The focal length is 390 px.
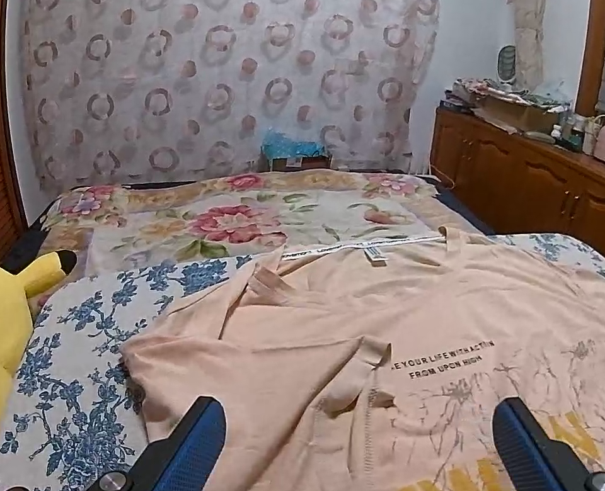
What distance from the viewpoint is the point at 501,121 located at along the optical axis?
5.542ft

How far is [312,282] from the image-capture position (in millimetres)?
352

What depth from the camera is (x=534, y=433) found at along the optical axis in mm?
75

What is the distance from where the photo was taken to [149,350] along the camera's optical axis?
23.7 centimetres

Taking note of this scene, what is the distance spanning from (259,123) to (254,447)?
1984 mm

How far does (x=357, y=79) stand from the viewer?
200.3 centimetres

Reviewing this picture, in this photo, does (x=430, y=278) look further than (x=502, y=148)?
No

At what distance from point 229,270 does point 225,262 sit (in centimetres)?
1.5

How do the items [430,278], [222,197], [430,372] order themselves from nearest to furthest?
1. [430,372]
2. [430,278]
3. [222,197]

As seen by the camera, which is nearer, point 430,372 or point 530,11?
point 430,372

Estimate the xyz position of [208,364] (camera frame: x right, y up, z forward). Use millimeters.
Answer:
(-63, -75, 243)

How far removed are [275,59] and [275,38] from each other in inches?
4.68

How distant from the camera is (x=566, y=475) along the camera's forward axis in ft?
0.191

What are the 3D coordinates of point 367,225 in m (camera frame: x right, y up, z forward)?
(0.185, 0.061, 1.122)

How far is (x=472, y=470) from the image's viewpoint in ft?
0.590

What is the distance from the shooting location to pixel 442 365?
0.256 m

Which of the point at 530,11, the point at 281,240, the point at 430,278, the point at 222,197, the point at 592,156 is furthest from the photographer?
the point at 530,11

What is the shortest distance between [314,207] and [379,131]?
3.696ft

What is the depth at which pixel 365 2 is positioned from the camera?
1.802 meters

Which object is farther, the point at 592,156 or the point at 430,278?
the point at 592,156

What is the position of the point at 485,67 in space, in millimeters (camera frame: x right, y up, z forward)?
(1094, 1176, 2100)

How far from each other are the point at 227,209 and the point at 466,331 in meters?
1.009

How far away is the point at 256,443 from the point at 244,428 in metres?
0.013
